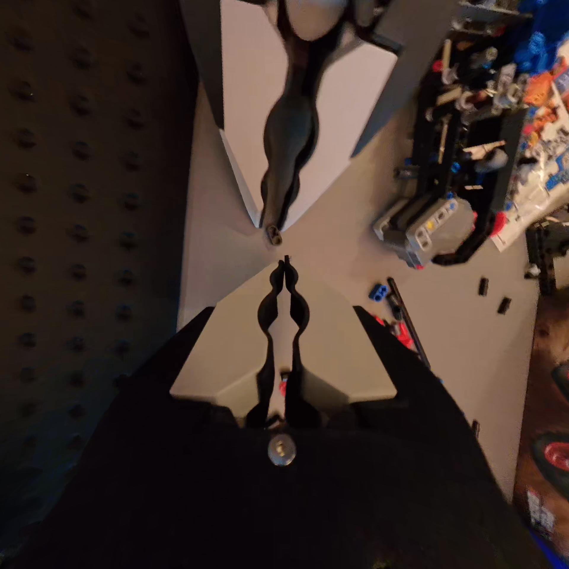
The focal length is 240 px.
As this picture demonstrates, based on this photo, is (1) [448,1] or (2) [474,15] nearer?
(1) [448,1]

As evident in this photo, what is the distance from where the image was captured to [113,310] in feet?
0.464

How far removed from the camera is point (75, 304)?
0.448 ft

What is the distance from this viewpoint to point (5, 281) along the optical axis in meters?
0.128

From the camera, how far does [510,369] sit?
0.238 metres

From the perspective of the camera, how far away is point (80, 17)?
0.115 m

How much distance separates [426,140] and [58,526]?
21.6cm

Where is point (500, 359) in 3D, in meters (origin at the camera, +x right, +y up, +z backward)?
(0.211, -0.074, -0.234)

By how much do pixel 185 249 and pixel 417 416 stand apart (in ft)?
0.506

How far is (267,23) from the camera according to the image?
83 millimetres

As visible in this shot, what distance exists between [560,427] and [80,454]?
0.393 meters

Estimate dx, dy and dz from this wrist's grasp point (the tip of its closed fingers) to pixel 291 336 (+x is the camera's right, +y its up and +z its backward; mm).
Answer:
(5, -56, -35)

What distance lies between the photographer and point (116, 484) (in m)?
0.044

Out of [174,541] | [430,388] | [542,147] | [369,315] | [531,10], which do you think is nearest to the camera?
[174,541]

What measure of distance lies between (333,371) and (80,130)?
6.59 inches

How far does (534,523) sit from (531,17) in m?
0.433

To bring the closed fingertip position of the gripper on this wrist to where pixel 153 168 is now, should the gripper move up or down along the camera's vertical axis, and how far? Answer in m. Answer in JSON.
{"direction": "up", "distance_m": 0.050}

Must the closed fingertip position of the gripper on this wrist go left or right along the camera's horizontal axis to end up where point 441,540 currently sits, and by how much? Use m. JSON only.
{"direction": "right", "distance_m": 0.025}

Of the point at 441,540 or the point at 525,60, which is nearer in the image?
the point at 441,540

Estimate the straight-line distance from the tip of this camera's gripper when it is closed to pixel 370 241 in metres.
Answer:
0.077

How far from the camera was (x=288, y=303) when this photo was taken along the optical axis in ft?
0.600

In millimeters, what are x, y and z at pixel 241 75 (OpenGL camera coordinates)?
(-17, 82, -94)

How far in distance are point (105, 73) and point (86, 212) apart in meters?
0.070

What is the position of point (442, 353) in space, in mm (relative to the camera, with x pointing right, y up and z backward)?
(145, -64, -219)

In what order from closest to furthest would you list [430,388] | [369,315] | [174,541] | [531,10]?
[174,541]
[430,388]
[369,315]
[531,10]

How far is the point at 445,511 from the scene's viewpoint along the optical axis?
4.2 centimetres

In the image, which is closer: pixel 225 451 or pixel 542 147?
pixel 225 451
